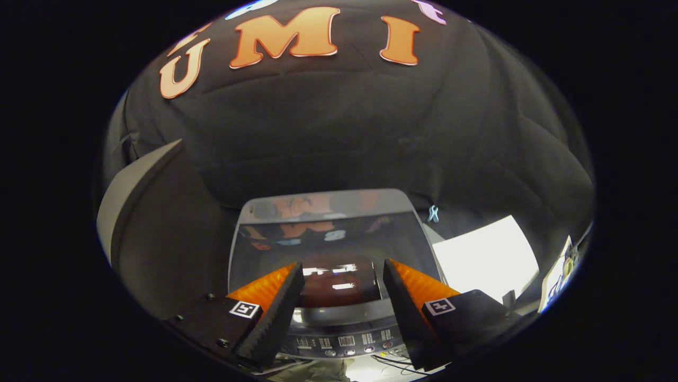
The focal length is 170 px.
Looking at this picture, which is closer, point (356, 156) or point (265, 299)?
point (265, 299)

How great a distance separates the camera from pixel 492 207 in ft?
2.630

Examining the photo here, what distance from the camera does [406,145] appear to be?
708 millimetres

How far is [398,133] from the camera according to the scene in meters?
0.658

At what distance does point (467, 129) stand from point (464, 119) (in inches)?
2.59

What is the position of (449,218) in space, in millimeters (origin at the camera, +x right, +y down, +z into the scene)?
(734, 164, 1025)

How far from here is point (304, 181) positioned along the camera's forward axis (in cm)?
76.2

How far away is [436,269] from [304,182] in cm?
65.7

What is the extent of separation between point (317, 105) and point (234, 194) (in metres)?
0.625

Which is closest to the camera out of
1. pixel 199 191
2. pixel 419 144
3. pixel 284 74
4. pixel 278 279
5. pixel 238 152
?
pixel 278 279

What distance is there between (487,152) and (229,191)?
1381 mm

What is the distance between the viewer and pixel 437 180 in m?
0.888

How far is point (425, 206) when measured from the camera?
1.054m

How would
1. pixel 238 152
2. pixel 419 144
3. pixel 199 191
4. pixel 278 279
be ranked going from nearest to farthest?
pixel 278 279 → pixel 199 191 → pixel 238 152 → pixel 419 144

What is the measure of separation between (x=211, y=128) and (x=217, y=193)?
407 mm

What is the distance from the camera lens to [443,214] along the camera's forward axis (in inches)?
41.43

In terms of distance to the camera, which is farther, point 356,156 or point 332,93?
point 356,156

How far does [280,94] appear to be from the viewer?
18.44 inches

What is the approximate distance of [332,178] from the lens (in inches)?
30.28

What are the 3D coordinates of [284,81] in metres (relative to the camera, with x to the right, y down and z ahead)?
(-0.198, -0.450, 0.432)

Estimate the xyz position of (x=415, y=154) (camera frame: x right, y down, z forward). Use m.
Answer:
(0.344, -0.235, 0.750)

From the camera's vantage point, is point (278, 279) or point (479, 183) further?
point (479, 183)

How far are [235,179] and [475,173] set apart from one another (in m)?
1.274
